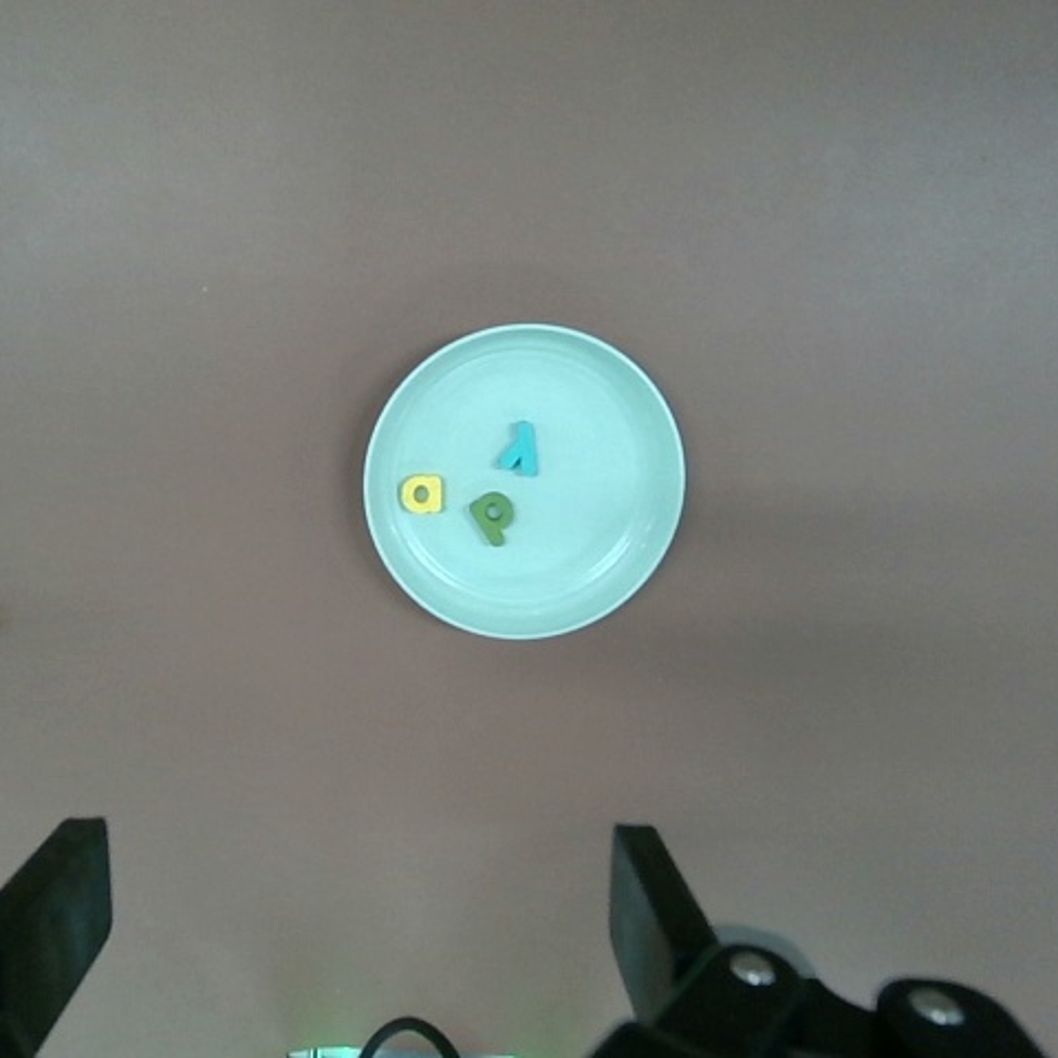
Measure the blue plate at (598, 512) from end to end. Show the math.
True span ≈ 19.7 cm
Edge pixels: (364, 481), (684, 481)
Span in the image = 684 - 364 = 320 px
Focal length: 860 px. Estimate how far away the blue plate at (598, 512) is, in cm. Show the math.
Distance = focal length * true span / span in the image = 860 * 19.7 / 320 = 52.9 cm
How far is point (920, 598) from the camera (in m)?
0.572
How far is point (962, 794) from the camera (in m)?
0.612
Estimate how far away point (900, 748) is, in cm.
60.2
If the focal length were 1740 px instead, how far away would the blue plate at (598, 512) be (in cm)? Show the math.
Distance = focal length * true span / span in the image = 1740 * 19.7 / 320 = 107.1 cm
